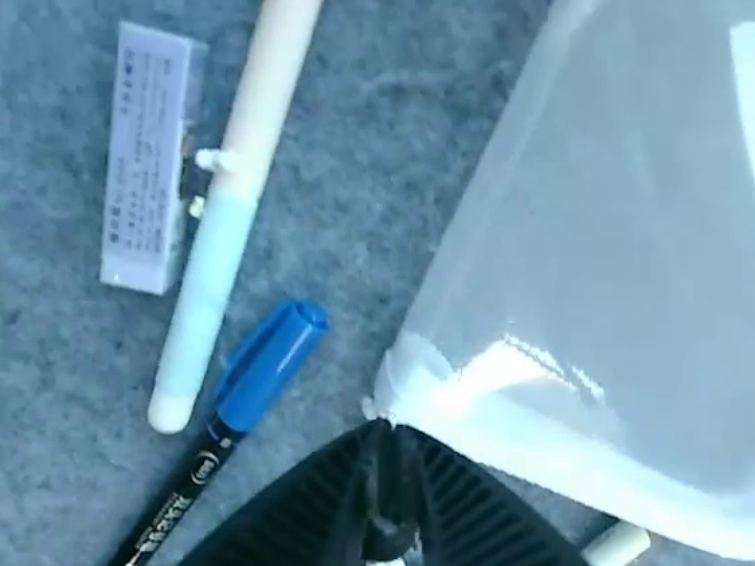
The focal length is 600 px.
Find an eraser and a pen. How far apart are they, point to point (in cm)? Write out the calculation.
Eraser: at (144, 153), depth ≈ 14.1 cm
Pen: at (225, 222), depth ≈ 15.1 cm
Offset in the image plane ≈ 2.0 cm
Depth offset = 15.1 - 14.1 = 1.0 cm
Distance = sqrt(offset in the image plane^2 + depth offset^2) = sqrt(2.0^2 + 1.0^2) = 2.2 cm
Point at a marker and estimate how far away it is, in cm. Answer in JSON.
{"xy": [219, 418], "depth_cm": 16.8}
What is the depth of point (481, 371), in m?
0.17
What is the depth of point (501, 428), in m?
0.18
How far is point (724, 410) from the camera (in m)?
0.18
